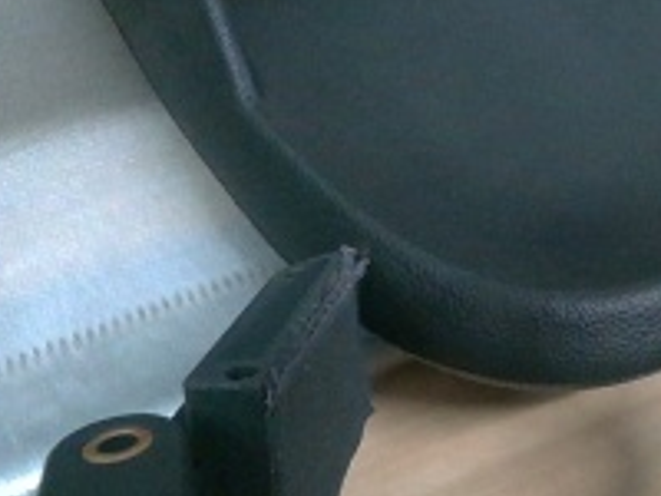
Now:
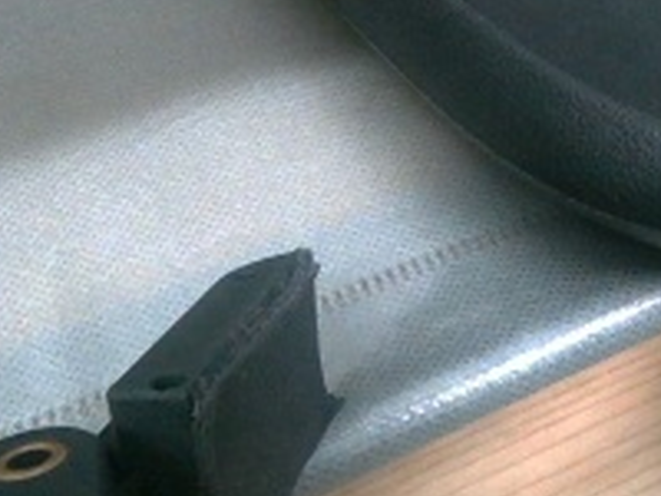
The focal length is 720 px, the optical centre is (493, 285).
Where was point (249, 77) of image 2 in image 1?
[71, 120]
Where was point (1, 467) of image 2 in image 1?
on the gripper
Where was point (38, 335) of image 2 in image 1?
out of view
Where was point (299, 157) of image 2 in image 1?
[102, 196]
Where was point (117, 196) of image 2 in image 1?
out of view
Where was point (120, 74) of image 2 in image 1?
out of view
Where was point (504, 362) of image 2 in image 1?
hidden
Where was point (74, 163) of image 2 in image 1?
out of view
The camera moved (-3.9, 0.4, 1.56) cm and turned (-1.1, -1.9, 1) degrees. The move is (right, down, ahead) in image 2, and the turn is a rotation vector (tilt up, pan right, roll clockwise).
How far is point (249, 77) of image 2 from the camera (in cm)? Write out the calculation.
Match in image 1: (71, 120)
Lens distortion: small
Without the rotation = (71, 120) rotated by (1.1, 1.9, -1) degrees = (98, 116)
Parallax in x = 98 - 249 = -151 px
Pixels from centre = 98 - 493 = -395 px
Depth = (focal length * move right - pixels from centre * move ahead) / parallax = (720 * (-3.9) - (-395) * 1.56) / (-151) = (-2808 - (-616.2)) / (-151) = -2191.8 / (-151) = 14.5 cm
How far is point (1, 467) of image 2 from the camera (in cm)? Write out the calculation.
Match in image 1: it moves with the camera, so can't triangulate
Estimated depth ~ 6.1 cm
